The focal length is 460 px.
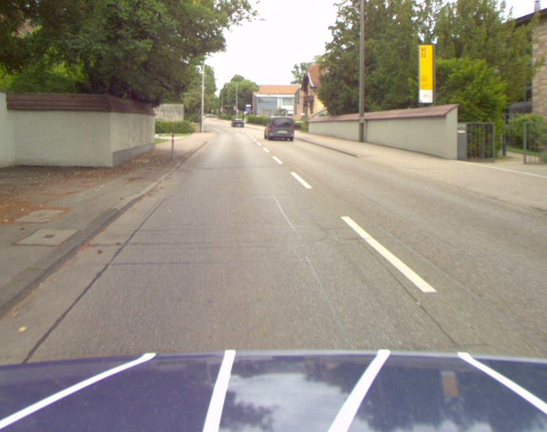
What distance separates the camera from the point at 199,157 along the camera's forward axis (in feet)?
64.9

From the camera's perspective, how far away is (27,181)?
11.3 metres

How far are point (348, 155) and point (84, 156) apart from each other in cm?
1218

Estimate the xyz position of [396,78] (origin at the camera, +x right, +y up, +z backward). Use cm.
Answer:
(779, 872, -2868)

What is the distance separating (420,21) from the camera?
998 inches

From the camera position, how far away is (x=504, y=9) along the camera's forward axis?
70.8ft

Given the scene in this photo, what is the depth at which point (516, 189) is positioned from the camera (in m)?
11.9

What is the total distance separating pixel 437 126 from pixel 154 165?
11627 mm

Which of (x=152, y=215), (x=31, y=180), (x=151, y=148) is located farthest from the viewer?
(x=151, y=148)

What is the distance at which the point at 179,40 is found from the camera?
1299 centimetres

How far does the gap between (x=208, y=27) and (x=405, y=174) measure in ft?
25.1

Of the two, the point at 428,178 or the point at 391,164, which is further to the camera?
the point at 391,164

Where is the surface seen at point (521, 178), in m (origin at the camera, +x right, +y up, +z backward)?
(7.04, 1.17, -13.81)

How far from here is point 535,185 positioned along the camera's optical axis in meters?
12.5

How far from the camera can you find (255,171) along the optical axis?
14562mm

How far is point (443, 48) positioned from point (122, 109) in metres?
15.5

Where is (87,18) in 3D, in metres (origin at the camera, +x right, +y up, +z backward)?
(-2.69, 2.81, -5.96)

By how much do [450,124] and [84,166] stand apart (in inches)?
542

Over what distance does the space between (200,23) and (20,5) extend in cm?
802

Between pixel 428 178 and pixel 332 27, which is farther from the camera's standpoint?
pixel 332 27

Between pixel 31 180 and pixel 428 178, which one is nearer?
pixel 31 180

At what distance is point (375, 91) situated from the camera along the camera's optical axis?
36216mm

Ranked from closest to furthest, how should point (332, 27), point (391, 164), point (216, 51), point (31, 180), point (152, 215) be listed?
point (152, 215) → point (31, 180) → point (216, 51) → point (391, 164) → point (332, 27)
